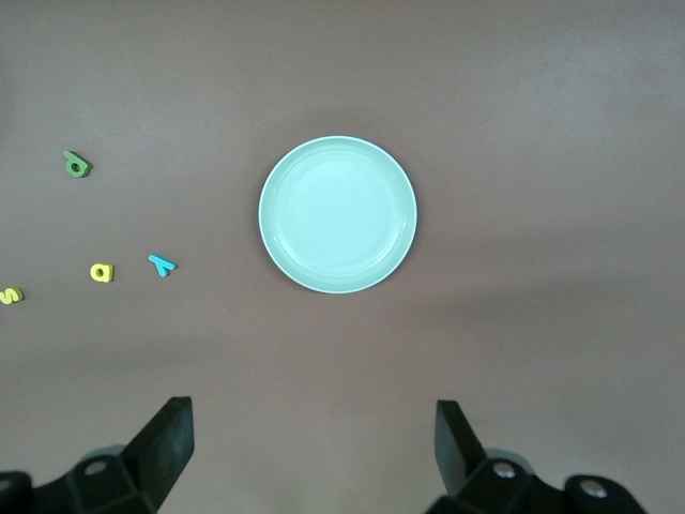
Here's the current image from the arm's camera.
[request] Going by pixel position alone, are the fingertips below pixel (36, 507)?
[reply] No.
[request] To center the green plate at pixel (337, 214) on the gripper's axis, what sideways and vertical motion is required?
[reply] 0.5 cm right, 7.3 cm up.
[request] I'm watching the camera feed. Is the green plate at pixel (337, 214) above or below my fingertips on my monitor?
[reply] Above.
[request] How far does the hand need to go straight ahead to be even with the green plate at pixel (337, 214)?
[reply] About 38.6 cm.
